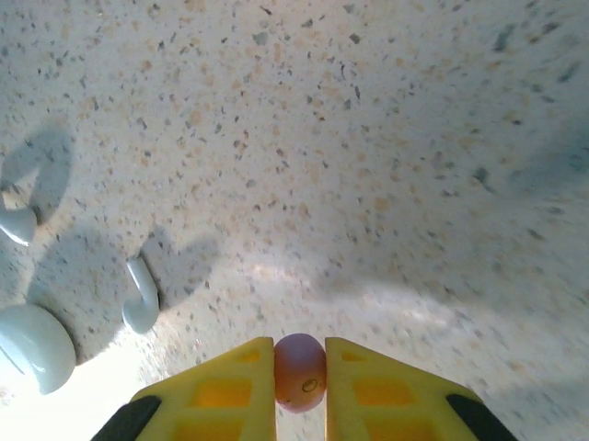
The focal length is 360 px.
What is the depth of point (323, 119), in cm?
10.4
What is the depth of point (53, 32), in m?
0.129
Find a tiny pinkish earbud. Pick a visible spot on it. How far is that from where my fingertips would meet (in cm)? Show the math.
Where the fingertips would meet: pixel (301, 357), depth ≈ 9.3 cm
Tiny pinkish earbud: pixel (300, 372), depth ≈ 8.7 cm
Forward = object depth - fingertip depth = 8.7 - 9.3 = -0.6 cm
Right of the fingertips ≈ 0.0 cm
Down from the fingertips ≈ 0.1 cm
Distance = √(forward² + right² + down²) = √((-0.6)² + 0.0² + 0.1²) = 0.6 cm
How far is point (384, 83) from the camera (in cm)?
9.5
